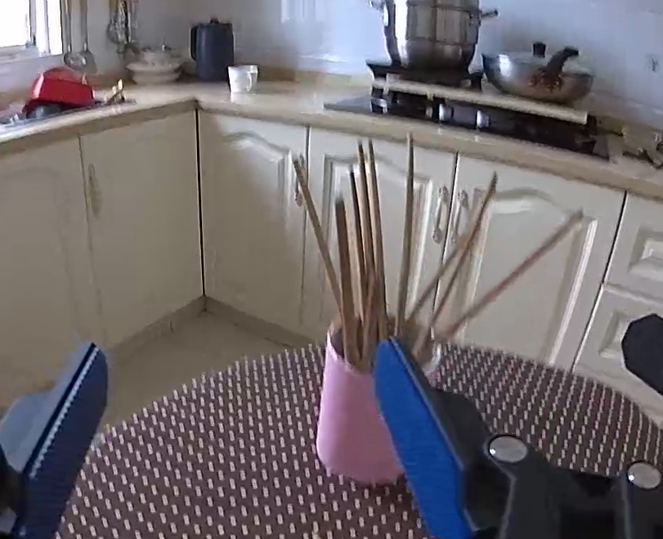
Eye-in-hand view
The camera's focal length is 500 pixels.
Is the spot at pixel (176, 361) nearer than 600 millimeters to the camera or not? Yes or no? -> No.
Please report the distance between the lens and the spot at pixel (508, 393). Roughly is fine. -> 500 millimeters.
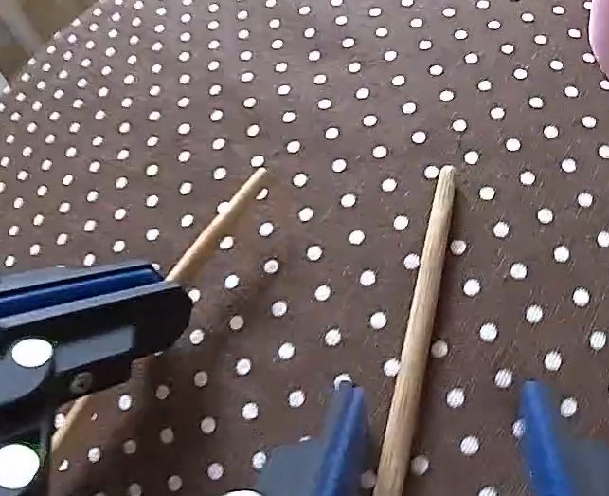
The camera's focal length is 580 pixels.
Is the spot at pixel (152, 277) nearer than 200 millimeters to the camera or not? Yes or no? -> Yes.
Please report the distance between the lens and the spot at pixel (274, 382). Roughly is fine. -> 158 millimeters.
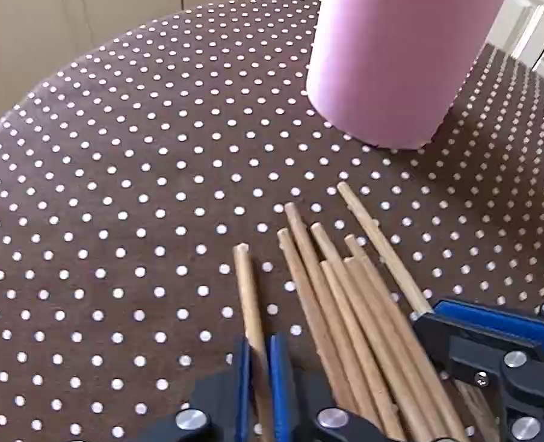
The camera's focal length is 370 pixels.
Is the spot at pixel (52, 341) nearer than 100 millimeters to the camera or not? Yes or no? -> No.
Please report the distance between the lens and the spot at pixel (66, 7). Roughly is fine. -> 957 millimeters.
